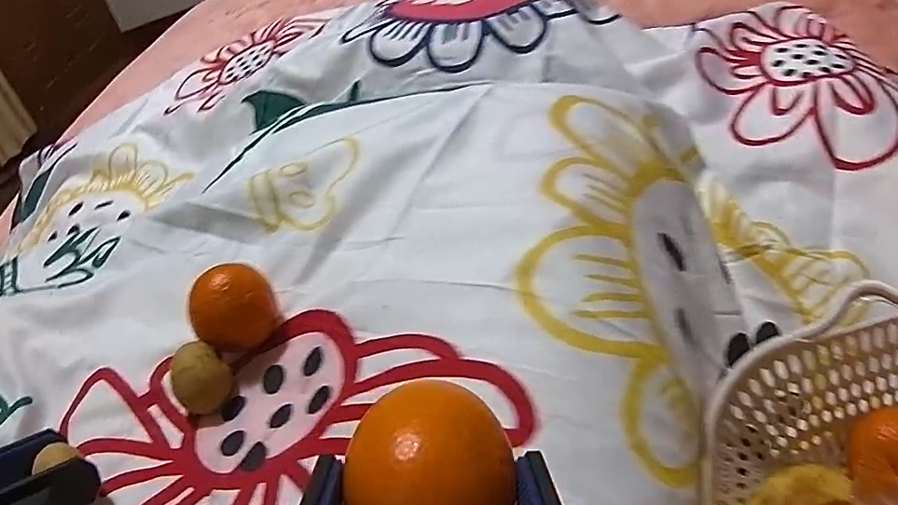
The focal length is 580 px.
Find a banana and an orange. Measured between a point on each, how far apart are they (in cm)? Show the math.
Banana: at (794, 499), depth: about 18.8 cm
Orange: at (426, 479), depth: about 10.7 cm
Gap across the image: about 15.3 cm
Depth gap = 18.8 - 10.7 = 8.1 cm
Distance = sqrt(gap across the image^2 + depth gap^2) = sqrt(15.3^2 + 8.1^2) = 17.3 cm
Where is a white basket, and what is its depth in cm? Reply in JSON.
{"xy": [784, 420], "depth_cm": 23.0}
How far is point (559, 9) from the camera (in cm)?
36.4
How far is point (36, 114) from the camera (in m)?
2.753
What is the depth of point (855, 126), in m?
0.284
